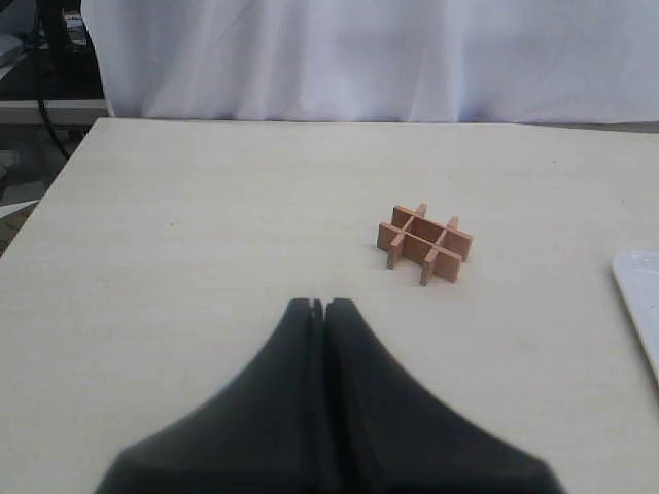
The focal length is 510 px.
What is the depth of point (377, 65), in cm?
64.6
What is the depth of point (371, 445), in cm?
5.9
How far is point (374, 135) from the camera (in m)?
0.651
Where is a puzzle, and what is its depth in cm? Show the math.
Pixel: (436, 246)
Edges: (383, 223), (461, 262)
Span in the image = sqrt((461 - 383)^2 + (262 - 223)^2) = 87 px
Actual span: about 7.6 cm
Depth = focal length * actual span / span in the image = 510 * 7.6 / 87 = 44.6 cm
